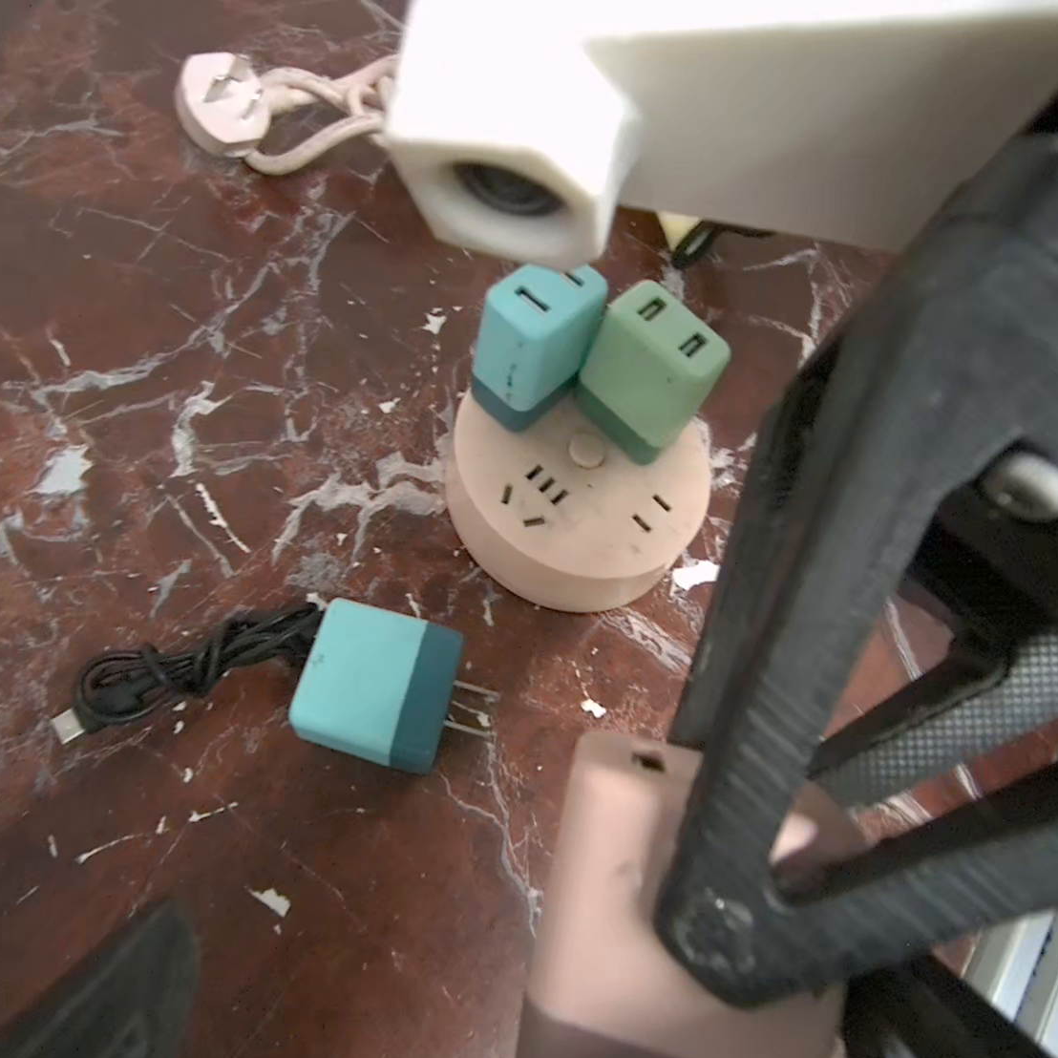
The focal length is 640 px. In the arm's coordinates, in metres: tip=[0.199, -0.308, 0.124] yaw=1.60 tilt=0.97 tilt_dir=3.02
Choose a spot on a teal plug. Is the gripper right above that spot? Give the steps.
Teal plug: pixel (370, 706)
Spot straight below the gripper: (508, 933)
Error right in the image ≈ -0.023 m
Error up in the image ≈ 0.057 m
Image right, in the arm's axes = (cos(yaw), sin(yaw)) = (cos(1.60), sin(1.60)) = (-0.029, 1.000)
Image up, in the arm's axes = (-sin(yaw), cos(yaw)) = (-1.000, -0.029)
Move = error right * image right + error up * image up = -0.023 * (-0.029, 1.000) + 0.057 * (-1.000, -0.029) = (-0.056, -0.025) m
New position = tip + move = (0.199, -0.308) + (-0.056, -0.025) = (0.143, -0.333) m
Distance to move = sqrt((-0.056)^2 + (-0.025)^2) = 0.061 m
Lined up (within 0.02 m)? 0.061 >= 0.02, so no
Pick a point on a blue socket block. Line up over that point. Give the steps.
Blue socket block: pixel (542, 312)
Spot straight below the gripper: (508, 933)
Error right in the image ≈ 0.021 m
Error up in the image ≈ 0.166 m
Image right, in the arm's axes = (cos(yaw), sin(yaw)) = (cos(1.60), sin(1.60)) = (-0.029, 1.000)
Image up, in the arm's axes = (-sin(yaw), cos(yaw)) = (-1.000, -0.029)
Move = error right * image right + error up * image up = 0.021 * (-0.029, 1.000) + 0.166 * (-1.000, -0.029) = (-0.167, 0.016) m
New position = tip + move = (0.199, -0.308) + (-0.167, 0.016) = (0.032, -0.292) m
Distance to move = sqrt((-0.167)^2 + 0.016^2) = 0.168 m
Already lined up (within 0.02 m)? 0.168 >= 0.02, so no
